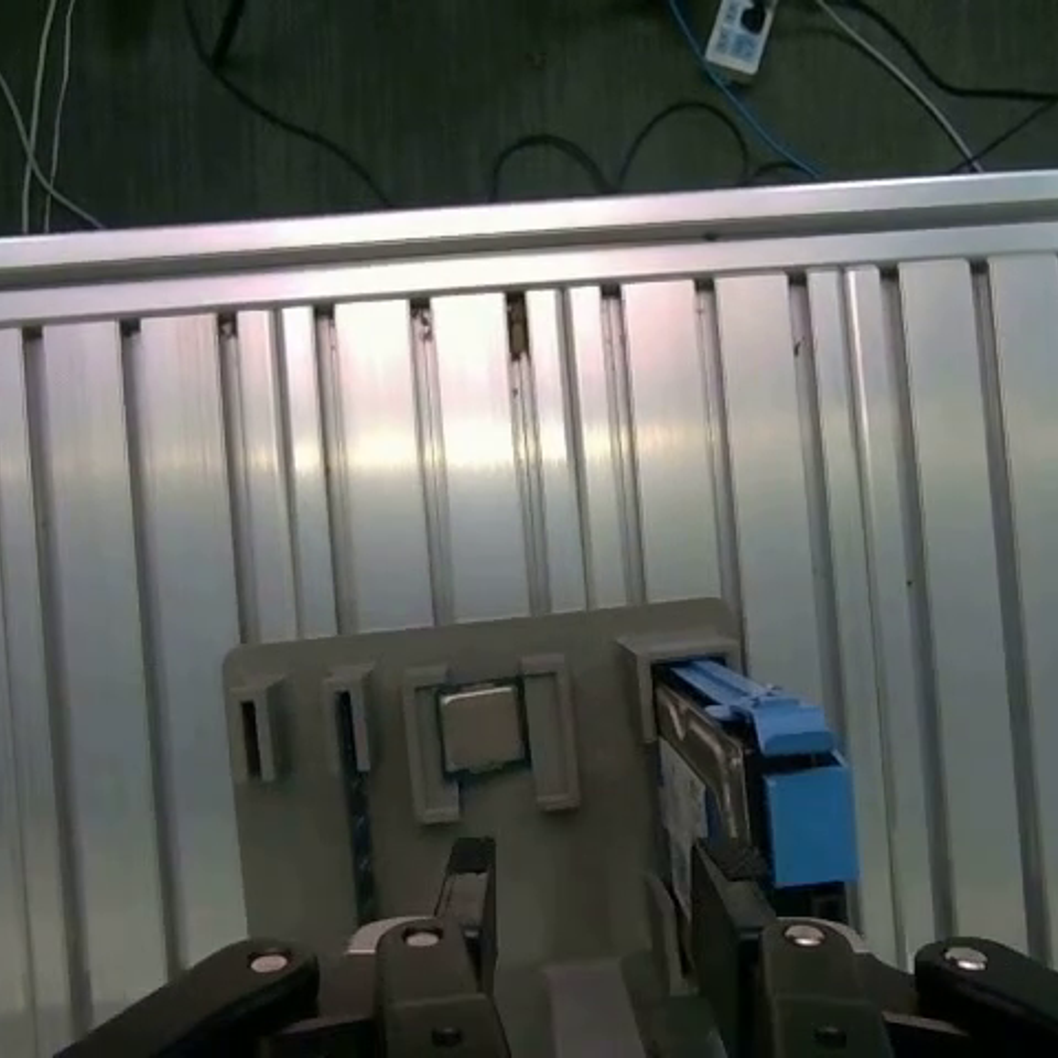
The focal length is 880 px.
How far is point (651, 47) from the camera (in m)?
1.216
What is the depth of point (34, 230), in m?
1.185
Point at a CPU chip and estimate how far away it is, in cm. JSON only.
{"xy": [483, 728], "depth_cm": 34.3}
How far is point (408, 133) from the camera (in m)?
1.202
